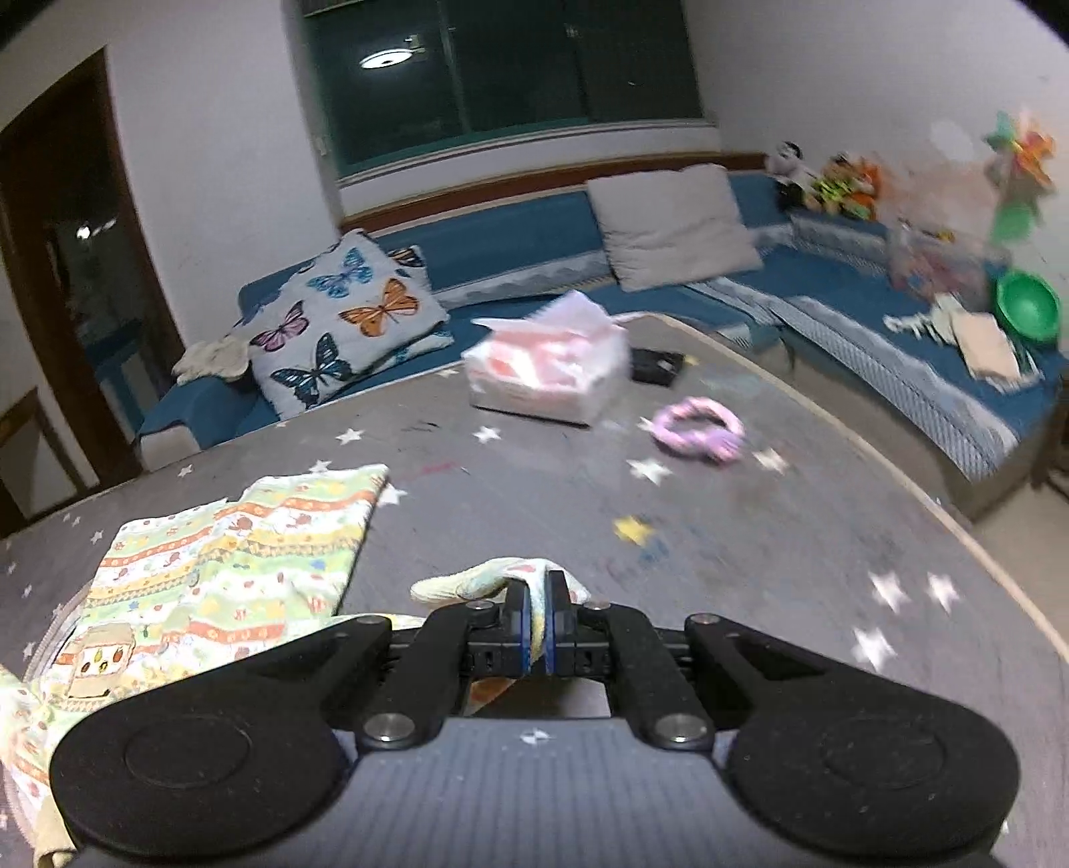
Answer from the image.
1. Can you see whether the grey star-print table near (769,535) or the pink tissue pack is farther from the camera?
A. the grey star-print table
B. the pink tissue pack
B
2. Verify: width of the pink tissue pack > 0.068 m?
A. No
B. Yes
B
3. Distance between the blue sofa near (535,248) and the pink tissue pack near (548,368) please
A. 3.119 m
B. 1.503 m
B
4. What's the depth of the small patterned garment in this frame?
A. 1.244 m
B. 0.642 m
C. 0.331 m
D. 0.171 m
C
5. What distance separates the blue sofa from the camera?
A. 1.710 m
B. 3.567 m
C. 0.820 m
A
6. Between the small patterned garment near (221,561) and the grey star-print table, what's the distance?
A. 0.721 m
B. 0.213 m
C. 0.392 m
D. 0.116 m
C
